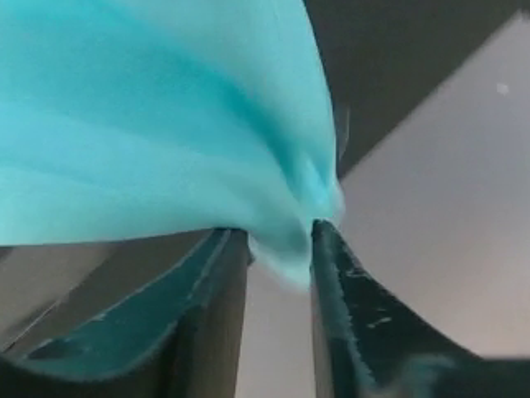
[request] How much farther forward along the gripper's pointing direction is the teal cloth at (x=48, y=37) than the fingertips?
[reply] Approx. 4.4 centimeters.
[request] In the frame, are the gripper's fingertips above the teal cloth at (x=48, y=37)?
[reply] No.
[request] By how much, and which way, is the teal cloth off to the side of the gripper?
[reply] 5.9 centimeters to the left.
